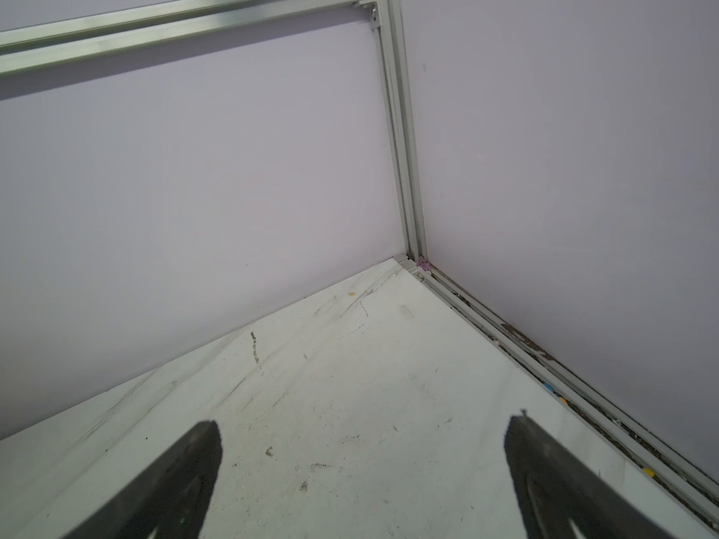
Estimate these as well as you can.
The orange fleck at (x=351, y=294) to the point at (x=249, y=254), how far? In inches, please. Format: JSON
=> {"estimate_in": 7.0}
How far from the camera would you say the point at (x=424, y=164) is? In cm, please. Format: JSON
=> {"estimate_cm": 49.2}
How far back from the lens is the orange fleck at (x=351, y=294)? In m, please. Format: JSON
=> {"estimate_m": 0.512}
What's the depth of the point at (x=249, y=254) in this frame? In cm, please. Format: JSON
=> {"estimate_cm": 49.5}
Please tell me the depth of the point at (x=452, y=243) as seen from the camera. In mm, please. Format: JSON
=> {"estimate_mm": 506}
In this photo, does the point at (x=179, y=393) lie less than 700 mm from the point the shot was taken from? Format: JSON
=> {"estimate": true}
